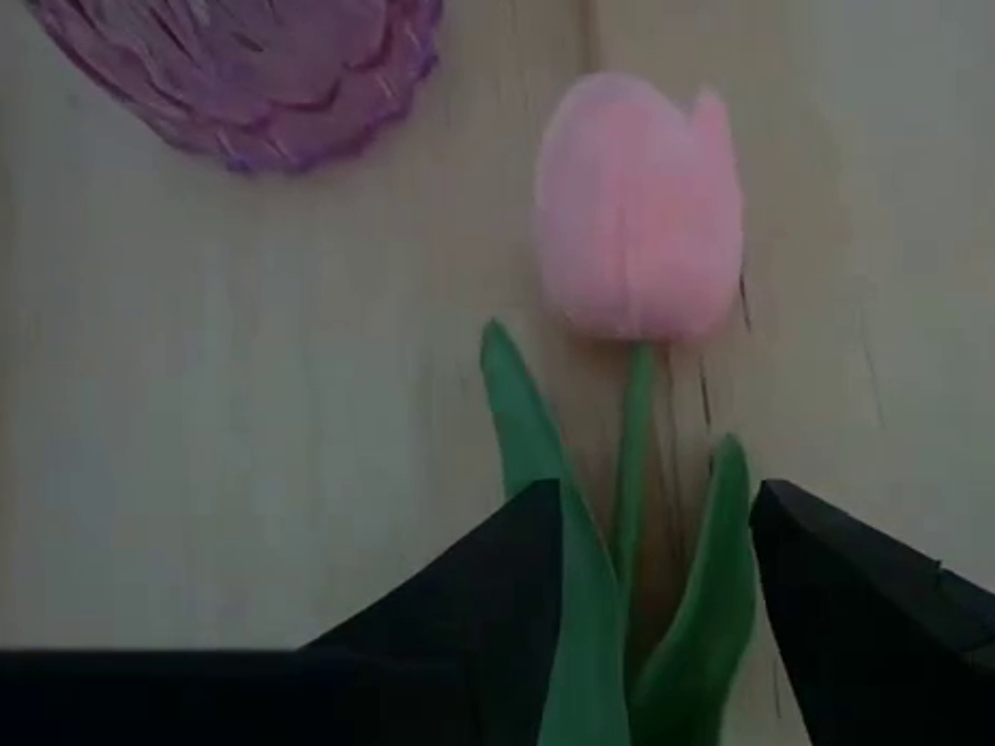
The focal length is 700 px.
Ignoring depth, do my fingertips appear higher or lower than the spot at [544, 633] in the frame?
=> Higher.
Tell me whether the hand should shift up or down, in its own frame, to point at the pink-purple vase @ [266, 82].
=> Up.
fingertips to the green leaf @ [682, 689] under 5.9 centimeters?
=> Yes.
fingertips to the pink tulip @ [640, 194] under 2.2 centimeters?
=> No.
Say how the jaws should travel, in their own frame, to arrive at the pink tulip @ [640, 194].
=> Left by 0.4 centimeters, up by 4.6 centimeters and forward by 2.1 centimeters.
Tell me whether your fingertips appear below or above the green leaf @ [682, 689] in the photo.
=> Above.
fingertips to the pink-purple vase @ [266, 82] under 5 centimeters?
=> No.
